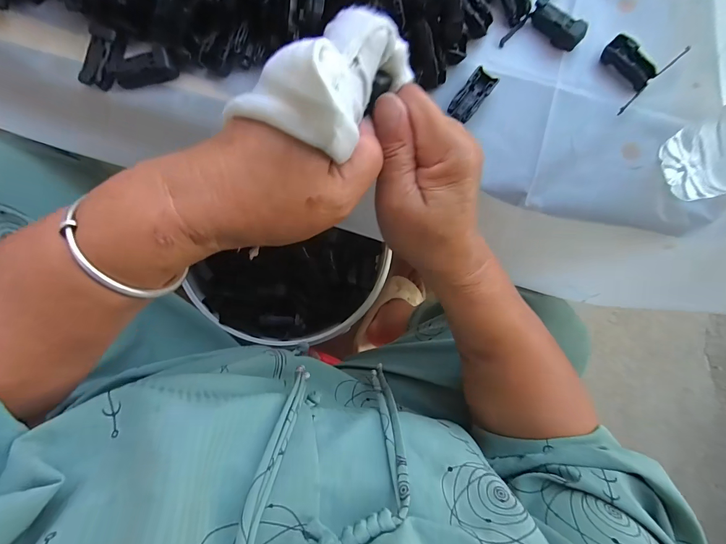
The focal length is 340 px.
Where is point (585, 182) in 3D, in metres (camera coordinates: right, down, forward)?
(0.185, -0.075, 0.286)

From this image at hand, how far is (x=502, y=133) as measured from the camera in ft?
0.94

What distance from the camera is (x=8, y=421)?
0.16 metres

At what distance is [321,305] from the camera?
18.29 inches

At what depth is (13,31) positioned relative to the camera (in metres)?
0.27

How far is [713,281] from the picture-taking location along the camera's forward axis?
25.3 cm

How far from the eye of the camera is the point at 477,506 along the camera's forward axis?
18.6cm

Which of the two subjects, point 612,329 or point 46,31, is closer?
point 46,31

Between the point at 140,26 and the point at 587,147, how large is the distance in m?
0.37

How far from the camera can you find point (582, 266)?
0.951 feet

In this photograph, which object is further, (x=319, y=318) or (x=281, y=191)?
(x=319, y=318)

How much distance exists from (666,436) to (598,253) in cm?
86.2

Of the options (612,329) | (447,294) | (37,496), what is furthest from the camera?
(612,329)

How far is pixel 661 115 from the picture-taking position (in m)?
0.29

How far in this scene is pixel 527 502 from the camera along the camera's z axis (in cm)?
22.2

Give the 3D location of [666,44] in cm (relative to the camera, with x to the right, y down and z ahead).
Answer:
(26.0, -19.5, 29.4)

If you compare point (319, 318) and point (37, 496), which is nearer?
point (37, 496)

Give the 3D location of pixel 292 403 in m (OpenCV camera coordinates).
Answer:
(-0.045, 0.084, 0.219)

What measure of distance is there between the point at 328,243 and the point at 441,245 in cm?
28.2

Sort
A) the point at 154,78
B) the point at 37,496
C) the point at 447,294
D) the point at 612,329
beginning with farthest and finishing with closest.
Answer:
the point at 612,329, the point at 154,78, the point at 447,294, the point at 37,496

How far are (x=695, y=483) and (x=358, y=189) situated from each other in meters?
1.20

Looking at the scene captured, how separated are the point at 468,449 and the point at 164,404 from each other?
0.600ft

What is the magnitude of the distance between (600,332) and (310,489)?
931mm
